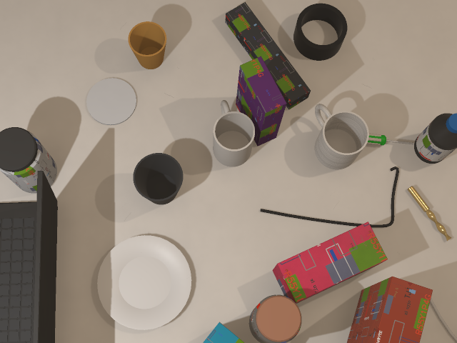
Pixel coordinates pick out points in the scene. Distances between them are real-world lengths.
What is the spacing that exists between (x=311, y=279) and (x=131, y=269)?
310 millimetres

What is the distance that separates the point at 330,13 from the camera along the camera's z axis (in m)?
1.260

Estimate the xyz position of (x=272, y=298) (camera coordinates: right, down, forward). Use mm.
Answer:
(66, 189, 1011)

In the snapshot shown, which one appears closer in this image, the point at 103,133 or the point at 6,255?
the point at 6,255

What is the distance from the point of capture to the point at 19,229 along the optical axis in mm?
1161

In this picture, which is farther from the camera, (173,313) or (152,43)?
(152,43)

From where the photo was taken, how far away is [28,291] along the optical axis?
3.715 ft

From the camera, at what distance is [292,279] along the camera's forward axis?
107.4cm

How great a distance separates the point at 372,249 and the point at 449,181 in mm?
235

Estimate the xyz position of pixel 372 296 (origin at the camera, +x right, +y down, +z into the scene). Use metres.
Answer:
(0.224, 0.196, 1.055)

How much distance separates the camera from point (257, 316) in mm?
1004

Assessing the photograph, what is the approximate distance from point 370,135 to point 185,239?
381mm

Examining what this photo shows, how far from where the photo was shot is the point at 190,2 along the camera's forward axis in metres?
1.298

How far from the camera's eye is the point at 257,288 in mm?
1157

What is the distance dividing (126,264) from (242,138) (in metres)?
0.305

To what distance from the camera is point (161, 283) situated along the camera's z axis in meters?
1.151

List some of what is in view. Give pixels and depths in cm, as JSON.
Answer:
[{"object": "jar", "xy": [24, 158], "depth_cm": 105.3}, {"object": "box", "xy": [260, 99], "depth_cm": 106.3}]

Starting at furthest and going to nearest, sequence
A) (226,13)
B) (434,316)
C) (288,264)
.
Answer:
(226,13), (434,316), (288,264)
